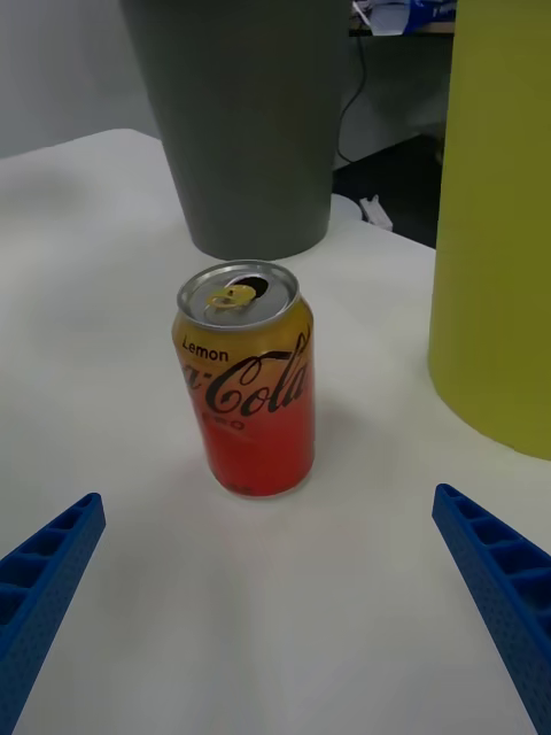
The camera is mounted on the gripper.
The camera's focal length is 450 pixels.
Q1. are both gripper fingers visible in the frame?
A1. Yes, both are

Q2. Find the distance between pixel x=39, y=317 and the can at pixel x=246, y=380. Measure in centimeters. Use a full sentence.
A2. Taking depth into account, pixel x=39, y=317 and the can at pixel x=246, y=380 are 31.3 centimetres apart.

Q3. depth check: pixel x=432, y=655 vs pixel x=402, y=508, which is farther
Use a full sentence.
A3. Between pixel x=432, y=655 and pixel x=402, y=508, the more distant from the lens is pixel x=402, y=508.

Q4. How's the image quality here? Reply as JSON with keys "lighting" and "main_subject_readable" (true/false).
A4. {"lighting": "soft indoor", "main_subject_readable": true}

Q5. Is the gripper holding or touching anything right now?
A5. No, the gripper is open and nothing is between its fingers.

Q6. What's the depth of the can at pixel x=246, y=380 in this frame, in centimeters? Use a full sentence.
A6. The scene depth at the can at pixel x=246, y=380 is 19.3 centimetres.

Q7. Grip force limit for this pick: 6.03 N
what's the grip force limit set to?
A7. 6.03 N

